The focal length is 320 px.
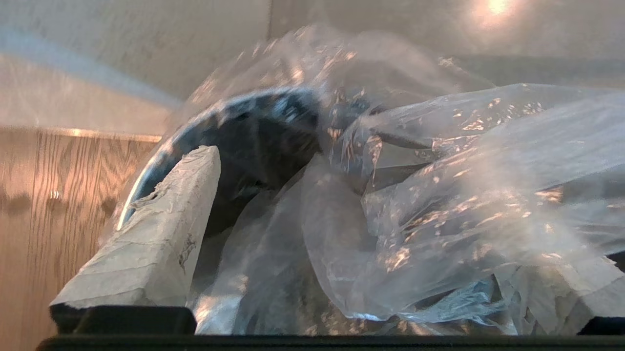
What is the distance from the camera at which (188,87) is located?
0.501 meters

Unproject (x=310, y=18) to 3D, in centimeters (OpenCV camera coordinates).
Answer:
(-0.6, -24.1, 48.0)

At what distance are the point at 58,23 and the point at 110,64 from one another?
13.4cm

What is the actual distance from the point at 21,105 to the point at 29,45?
10.8cm

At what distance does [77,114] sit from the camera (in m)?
0.532

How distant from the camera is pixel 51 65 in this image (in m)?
0.546

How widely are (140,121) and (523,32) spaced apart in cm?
58.9

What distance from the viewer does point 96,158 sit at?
0.522m

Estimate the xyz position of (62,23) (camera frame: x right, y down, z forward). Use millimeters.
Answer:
(-441, -269, 547)

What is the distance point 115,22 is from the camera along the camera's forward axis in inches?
20.84

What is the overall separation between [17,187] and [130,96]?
0.263m

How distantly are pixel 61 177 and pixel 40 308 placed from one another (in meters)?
0.221

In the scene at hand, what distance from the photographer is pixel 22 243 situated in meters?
0.534

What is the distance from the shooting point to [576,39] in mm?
423

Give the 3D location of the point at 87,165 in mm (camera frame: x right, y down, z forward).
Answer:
(-382, -18, 524)

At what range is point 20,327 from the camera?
52.5 centimetres

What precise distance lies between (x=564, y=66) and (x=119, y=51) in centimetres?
67.8

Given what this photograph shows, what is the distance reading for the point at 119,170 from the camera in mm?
514
